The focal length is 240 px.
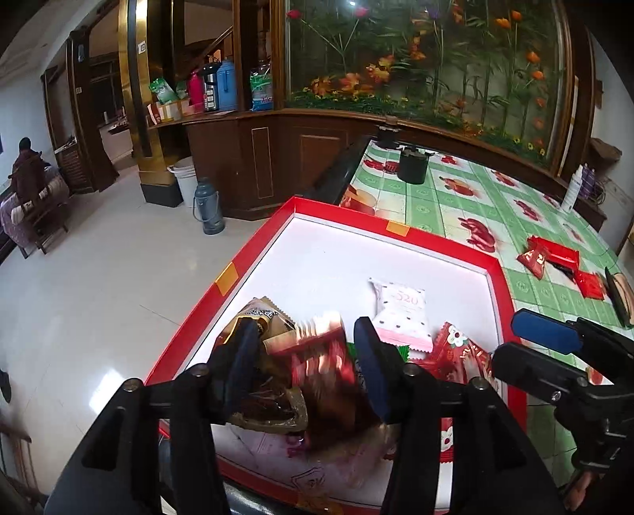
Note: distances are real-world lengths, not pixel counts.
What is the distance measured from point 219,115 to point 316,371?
1.546m

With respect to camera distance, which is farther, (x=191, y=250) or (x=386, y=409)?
(x=191, y=250)

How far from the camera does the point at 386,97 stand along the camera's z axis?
1.085 metres

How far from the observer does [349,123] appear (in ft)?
3.850

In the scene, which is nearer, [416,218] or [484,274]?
[484,274]

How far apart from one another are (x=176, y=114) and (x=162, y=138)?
26.0cm

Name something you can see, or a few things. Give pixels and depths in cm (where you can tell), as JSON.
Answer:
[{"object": "dark red snack", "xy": [325, 376], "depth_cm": 11.1}, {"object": "white spray bottle", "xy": [573, 190]}, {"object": "red tray", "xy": [337, 213], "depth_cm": 27.1}, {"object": "black cup", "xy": [412, 166], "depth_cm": 40.2}]

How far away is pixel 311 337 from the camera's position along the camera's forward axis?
0.119 metres

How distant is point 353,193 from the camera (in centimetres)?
35.8

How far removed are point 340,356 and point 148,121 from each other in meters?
2.011

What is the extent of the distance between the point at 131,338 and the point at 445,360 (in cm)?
130.7

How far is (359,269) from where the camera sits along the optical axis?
0.233 meters

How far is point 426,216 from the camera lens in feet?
1.095

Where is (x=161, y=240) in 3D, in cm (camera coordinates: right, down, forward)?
(-101.2, -13.7, 151.7)

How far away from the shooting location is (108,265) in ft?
4.367

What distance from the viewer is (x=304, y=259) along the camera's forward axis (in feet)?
0.786

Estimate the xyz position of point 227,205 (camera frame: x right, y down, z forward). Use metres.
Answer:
(-0.534, -0.378, 1.596)

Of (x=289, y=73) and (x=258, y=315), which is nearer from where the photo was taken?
(x=258, y=315)
